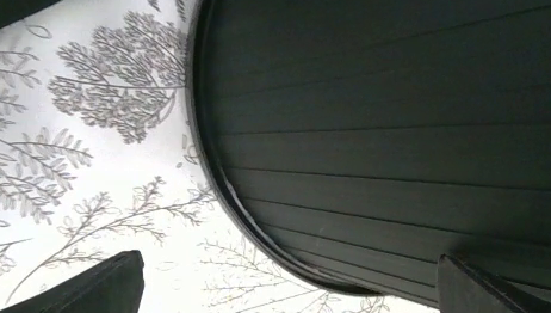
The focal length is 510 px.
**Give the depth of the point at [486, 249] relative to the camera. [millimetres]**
approximately 128 mm

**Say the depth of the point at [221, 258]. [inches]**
approximately 10.5 in

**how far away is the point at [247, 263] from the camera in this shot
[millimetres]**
approximately 273 mm

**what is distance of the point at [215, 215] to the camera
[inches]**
approximately 10.4 in

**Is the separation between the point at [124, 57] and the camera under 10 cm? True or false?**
false

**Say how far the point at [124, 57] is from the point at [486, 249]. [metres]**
approximately 0.181 m

